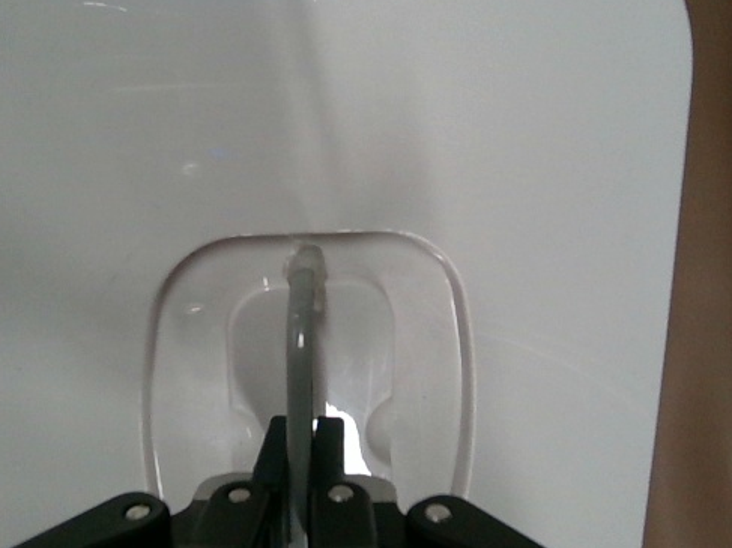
depth at the lid at x=81, y=183: 151 millimetres
measured depth of pixel x=92, y=272: 158 millimetres
viewer distance to pixel x=674, y=418: 486 millimetres
pixel x=567, y=36 distance from viewpoint: 157 millimetres
pixel x=571, y=454 z distance from camera: 185 millimetres
pixel x=137, y=500 depth: 113 millimetres
farther from viewpoint pixel x=48, y=334 vs pixel x=227, y=527: pixel x=48, y=334
